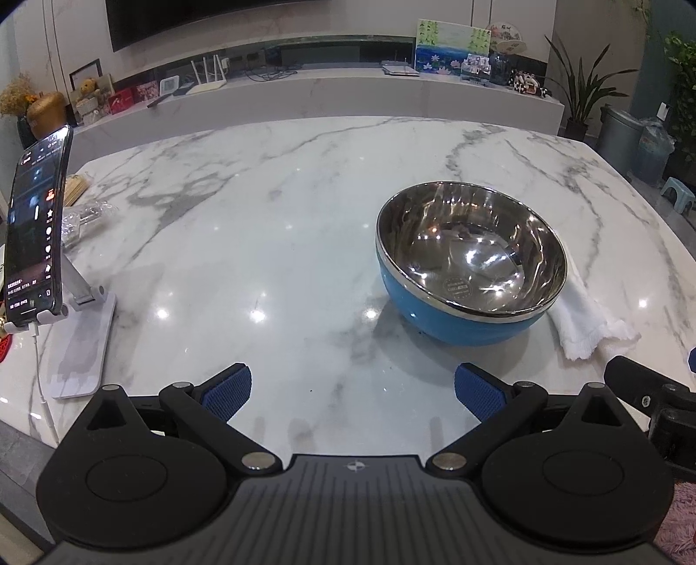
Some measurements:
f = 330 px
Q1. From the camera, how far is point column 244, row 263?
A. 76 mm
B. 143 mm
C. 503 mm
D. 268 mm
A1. D.

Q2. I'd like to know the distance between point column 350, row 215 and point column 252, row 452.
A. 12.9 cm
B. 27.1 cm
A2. B.

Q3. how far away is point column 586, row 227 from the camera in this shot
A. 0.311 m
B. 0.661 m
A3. A.

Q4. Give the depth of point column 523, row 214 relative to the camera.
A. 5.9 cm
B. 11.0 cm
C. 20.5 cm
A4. C.

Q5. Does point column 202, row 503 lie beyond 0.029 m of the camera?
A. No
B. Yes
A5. B.

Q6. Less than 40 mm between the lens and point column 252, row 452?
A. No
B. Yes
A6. A.

